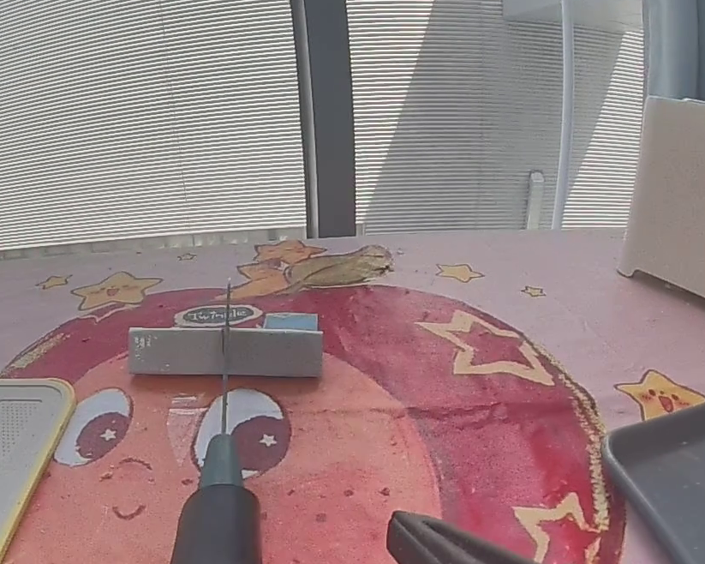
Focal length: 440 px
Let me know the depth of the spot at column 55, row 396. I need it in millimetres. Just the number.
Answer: 192
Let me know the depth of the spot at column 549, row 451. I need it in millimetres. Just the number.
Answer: 200
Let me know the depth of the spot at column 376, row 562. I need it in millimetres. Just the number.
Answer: 144
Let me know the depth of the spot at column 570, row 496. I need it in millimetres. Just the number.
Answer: 176
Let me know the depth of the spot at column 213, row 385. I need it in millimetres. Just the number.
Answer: 220
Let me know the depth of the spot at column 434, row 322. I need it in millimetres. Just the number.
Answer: 295
